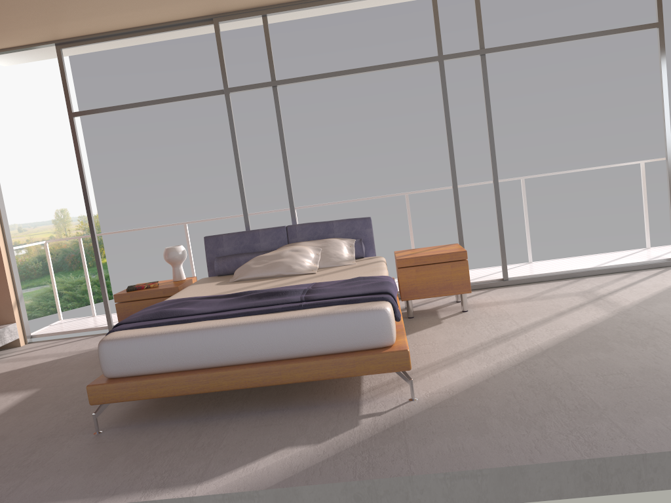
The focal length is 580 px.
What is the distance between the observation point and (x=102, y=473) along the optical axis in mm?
3008

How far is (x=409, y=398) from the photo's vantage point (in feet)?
11.3

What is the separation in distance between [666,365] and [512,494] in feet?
4.93

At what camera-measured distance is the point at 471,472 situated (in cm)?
254

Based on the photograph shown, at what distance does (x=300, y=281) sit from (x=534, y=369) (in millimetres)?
1898

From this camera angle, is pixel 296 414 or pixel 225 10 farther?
pixel 225 10

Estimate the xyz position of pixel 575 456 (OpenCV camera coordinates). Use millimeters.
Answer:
(1044, 896, 2534)

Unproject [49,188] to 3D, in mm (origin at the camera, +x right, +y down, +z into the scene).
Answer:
(-11243, -2460, 22842)

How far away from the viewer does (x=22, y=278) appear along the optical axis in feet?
72.5

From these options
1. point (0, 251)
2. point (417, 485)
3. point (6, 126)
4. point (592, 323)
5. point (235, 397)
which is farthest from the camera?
point (6, 126)

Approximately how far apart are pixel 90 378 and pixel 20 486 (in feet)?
6.03

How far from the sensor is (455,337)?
178 inches

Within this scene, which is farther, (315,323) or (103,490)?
(315,323)

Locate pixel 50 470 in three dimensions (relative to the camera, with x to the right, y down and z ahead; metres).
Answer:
(-1.53, 1.18, 3.13)

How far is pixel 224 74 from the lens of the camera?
5.98 meters

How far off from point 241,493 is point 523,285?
4.21 metres

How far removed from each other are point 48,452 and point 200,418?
0.87m

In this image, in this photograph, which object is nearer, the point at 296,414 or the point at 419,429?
the point at 419,429

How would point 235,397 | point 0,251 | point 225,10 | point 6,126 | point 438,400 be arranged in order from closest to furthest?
point 438,400 < point 235,397 < point 225,10 < point 0,251 < point 6,126

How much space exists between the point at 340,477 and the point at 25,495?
1.59 meters

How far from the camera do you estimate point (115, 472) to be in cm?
299

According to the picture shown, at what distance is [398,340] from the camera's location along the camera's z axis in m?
3.58

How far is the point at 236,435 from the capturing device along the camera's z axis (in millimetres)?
3252
